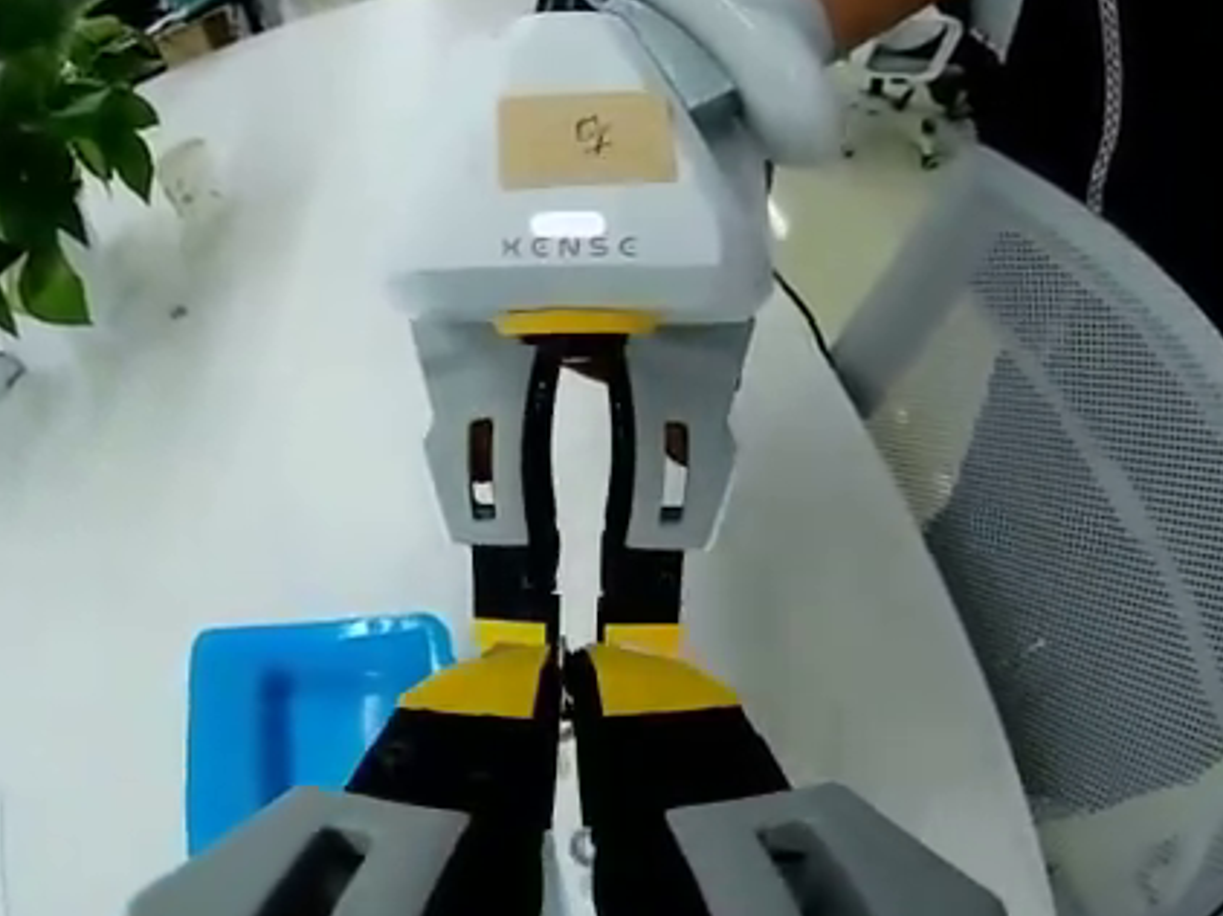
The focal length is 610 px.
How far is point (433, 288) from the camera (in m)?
0.09
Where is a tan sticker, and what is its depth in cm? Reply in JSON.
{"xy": [560, 137], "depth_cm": 8.4}
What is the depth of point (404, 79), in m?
0.77
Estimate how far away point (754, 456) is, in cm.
31.6
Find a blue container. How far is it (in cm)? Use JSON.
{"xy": [291, 700], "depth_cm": 24.5}
